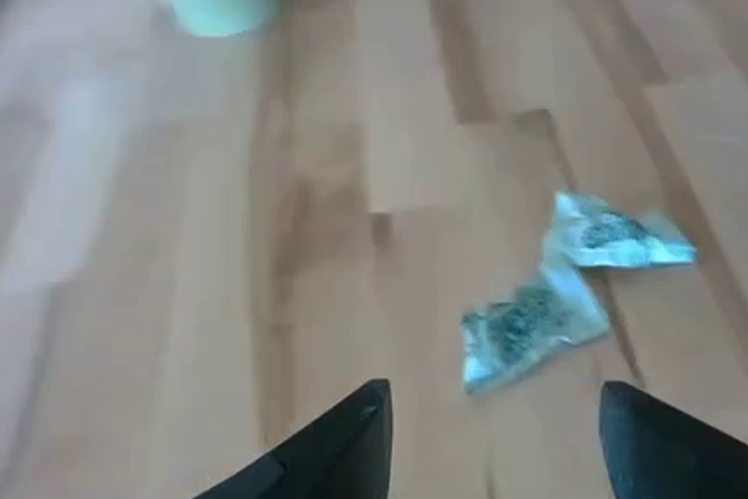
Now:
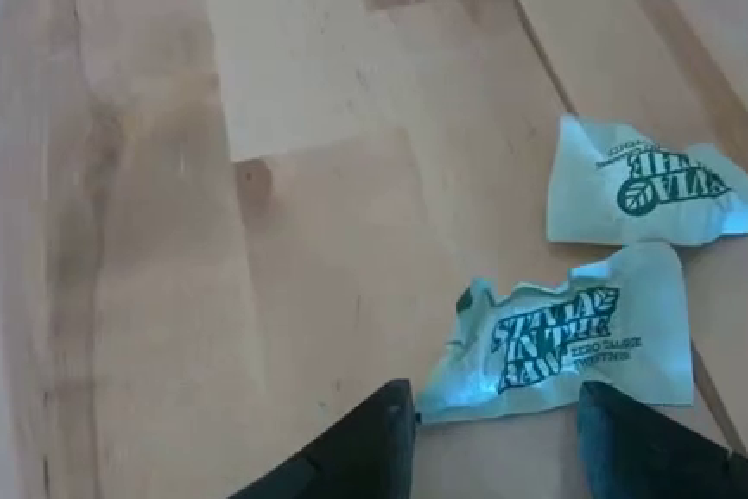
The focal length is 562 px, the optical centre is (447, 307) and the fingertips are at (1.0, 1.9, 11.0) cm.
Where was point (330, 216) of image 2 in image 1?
[422, 247]
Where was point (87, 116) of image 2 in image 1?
[295, 186]
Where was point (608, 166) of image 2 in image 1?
[581, 220]
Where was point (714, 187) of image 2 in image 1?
[640, 234]
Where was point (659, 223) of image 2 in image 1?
[606, 253]
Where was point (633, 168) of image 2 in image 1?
[590, 221]
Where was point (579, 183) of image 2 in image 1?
[562, 230]
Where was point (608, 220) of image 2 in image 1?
[576, 250]
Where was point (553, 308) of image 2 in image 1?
[514, 310]
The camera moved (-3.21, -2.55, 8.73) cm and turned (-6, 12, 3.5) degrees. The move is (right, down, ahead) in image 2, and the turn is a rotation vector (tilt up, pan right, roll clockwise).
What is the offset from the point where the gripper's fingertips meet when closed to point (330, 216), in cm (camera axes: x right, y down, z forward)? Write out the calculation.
Same point in image 1: (422, 247)
Lens distortion: small
With the camera's turn undone = (422, 247) rotated by (6, -12, -3.5) degrees = (294, 189)
Disparity in x = 294 - 330 = -36 px
Pixels from centre = 294 - 447 = -153 px
Depth = (focal length * move right - pixels from centre * move ahead) / disparity = (562 * (-3.21) - (-153) * 8.73) / (-36) = (-1804.02 - (-1335.69)) / (-36) = -468.33 / (-36) = 13.0 cm
Right of the camera = (x - centre x) * depth / focal length = (330 - 447) * 13.0 / 562 = -2.7 cm
Down from the camera = (y - centre y) * depth / focal length = (216 - 307) * 13.0 / 562 = -2.1 cm
From the fingertips = (right, down, depth) - fingertips = (-2.7, -2.1, 13.0) - (1.0, 1.9, 11.0) = (-3.7, -4.0, 2.0) cm
Would closing now pinch that exact spot? no
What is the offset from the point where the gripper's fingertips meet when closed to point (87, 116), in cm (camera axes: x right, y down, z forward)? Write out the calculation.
Same point in image 1: (295, 186)
Lens distortion: too large to triangulate
Depth: about 14.3 cm
Right of the camera = (x - centre x) * depth / focal length = (87 - 447) * 14.3 / 562 = -9.2 cm
Down from the camera = (y - centre y) * depth / focal length = (116 - 307) * 14.3 / 562 = -4.9 cm
From the fingertips = (right, down, depth) - fingertips = (-9.2, -4.9, 14.3) - (1.0, 1.9, 11.0) = (-10.2, -6.8, 3.3) cm
Would closing now pinch that exact spot? no
